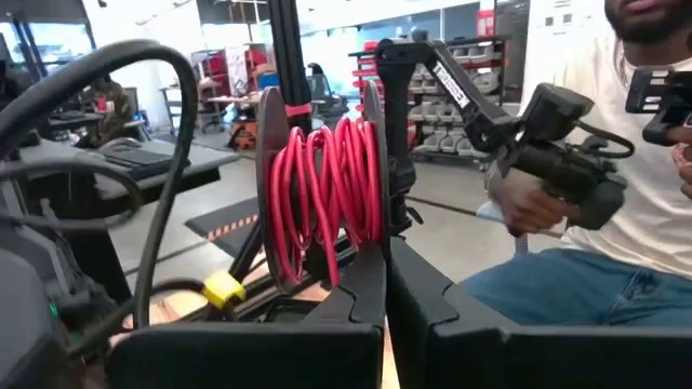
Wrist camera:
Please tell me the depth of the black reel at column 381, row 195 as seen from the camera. 0.104 m
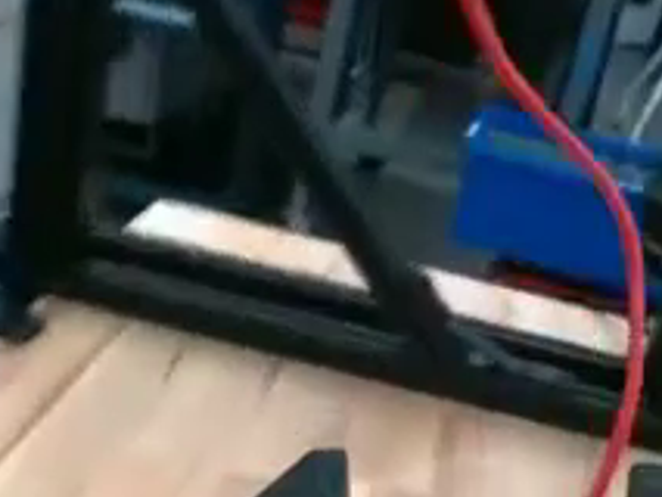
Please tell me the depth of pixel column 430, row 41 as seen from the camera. 3.387 m
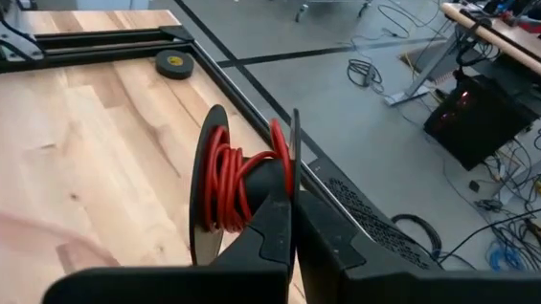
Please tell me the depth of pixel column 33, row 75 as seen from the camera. 0.504 m
